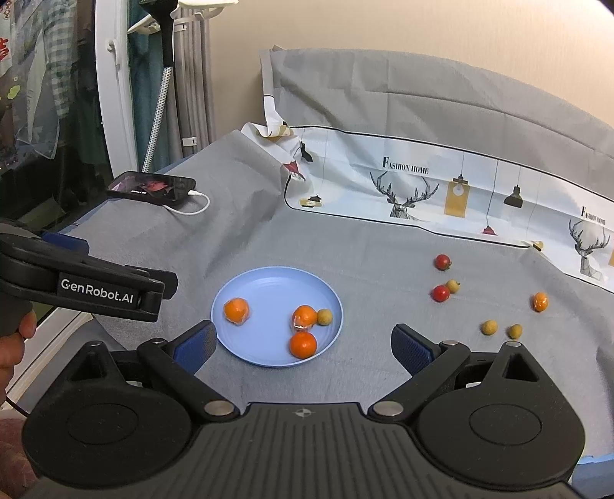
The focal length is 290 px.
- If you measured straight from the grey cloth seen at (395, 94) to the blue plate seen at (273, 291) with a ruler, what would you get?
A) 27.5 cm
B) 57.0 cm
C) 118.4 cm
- B
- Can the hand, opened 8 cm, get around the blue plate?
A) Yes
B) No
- B
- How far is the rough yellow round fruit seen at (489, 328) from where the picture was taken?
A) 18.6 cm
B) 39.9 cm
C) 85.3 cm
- B
